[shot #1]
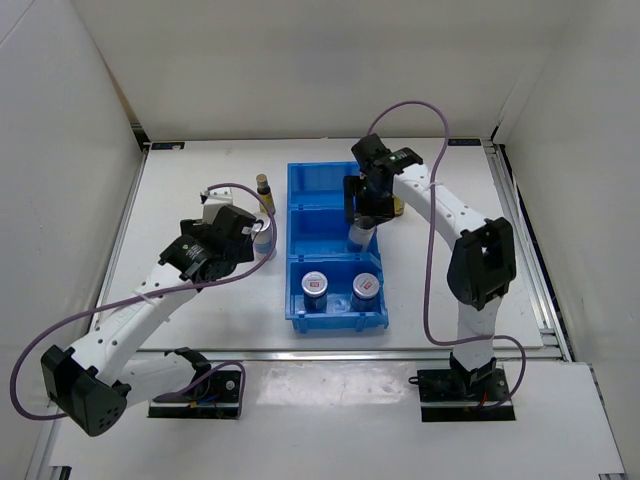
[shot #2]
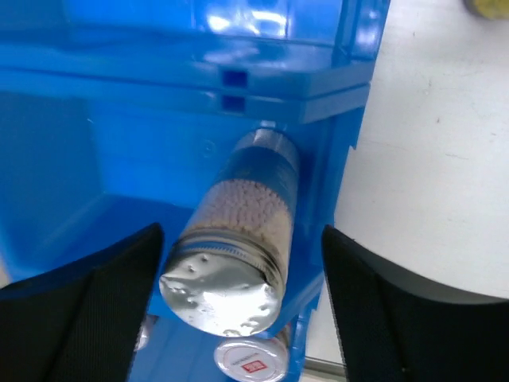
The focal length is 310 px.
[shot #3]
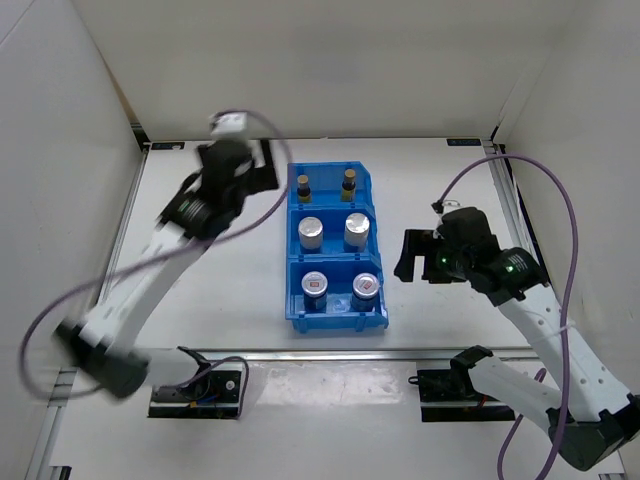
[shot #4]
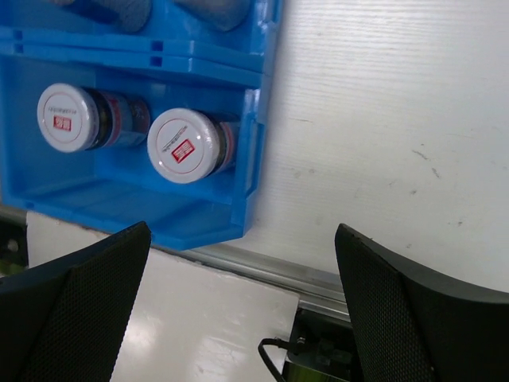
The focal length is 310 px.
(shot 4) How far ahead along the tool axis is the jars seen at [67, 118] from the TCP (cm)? 14.8cm
